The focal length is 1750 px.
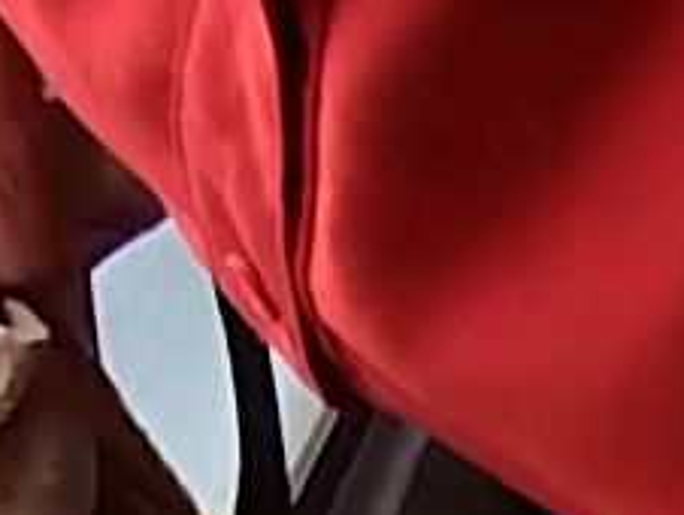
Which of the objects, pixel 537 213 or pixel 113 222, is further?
pixel 113 222

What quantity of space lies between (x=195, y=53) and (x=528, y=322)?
6.2 cm

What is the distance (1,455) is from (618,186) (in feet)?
0.941

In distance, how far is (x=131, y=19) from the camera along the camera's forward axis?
0.249 m

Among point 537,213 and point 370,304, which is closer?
point 537,213

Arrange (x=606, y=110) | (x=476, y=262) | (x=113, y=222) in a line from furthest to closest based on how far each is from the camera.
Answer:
(x=113, y=222) → (x=476, y=262) → (x=606, y=110)

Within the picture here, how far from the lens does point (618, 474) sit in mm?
219

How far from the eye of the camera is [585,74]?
185 millimetres

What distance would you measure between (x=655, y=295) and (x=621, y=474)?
0.033 m

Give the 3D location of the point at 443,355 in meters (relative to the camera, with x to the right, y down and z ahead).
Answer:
(0.013, 0.013, 0.223)

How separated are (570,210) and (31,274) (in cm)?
29.4

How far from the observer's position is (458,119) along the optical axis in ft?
0.652

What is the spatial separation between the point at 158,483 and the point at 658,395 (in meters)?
0.381

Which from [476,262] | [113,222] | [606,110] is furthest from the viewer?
[113,222]

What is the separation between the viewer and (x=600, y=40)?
182 mm

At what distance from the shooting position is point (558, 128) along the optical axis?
19.1cm

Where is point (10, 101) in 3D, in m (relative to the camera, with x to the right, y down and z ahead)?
(-0.084, -0.040, 0.449)

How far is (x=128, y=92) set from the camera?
0.257 meters

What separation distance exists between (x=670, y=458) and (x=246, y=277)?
0.079m

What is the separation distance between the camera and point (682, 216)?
0.613 ft

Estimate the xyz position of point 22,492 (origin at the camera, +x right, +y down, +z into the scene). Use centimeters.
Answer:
(-8.2, 6.0, 45.2)

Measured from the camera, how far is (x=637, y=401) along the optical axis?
0.207 metres

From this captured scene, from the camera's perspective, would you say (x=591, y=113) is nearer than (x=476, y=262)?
Yes
